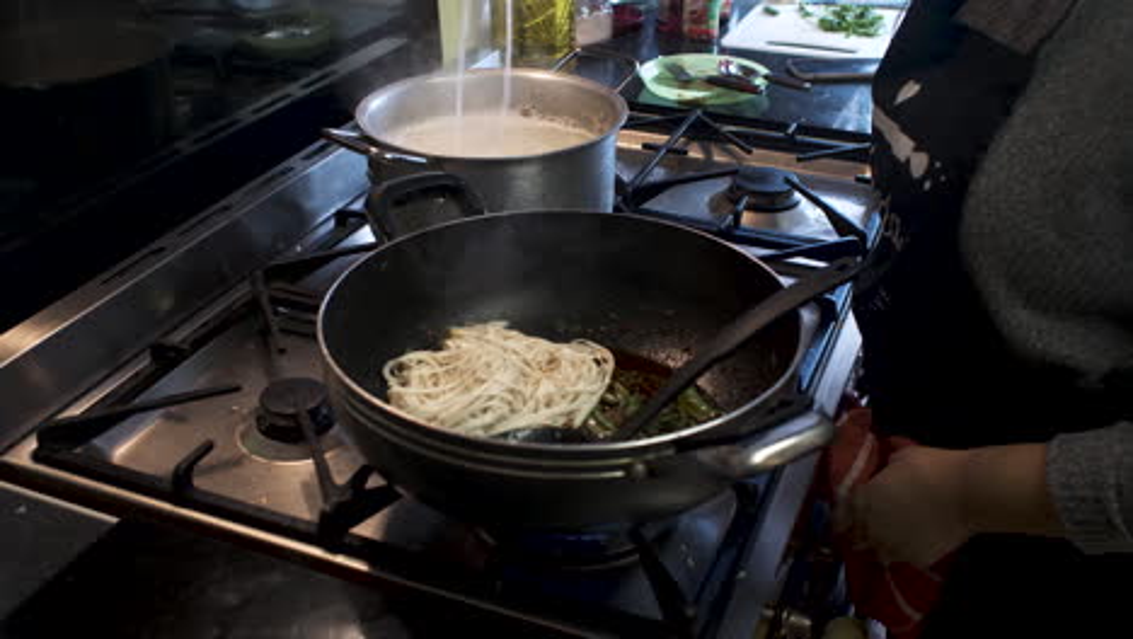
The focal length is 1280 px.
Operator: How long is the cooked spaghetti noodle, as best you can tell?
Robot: Maybe 15.5 centimetres.
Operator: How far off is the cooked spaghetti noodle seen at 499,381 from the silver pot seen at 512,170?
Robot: Straight line: 17.9 centimetres.
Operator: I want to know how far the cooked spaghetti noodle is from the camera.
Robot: It's about 89.7 centimetres away.
